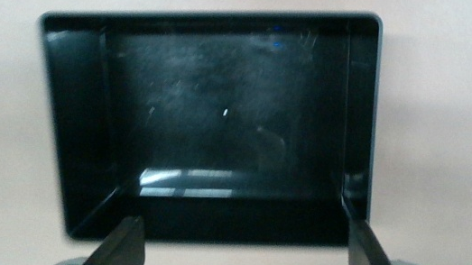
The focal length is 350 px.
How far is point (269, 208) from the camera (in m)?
0.44
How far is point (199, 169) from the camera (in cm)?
45.5
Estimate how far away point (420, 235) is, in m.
0.47
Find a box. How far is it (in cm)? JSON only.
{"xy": [223, 127], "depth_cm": 44.5}
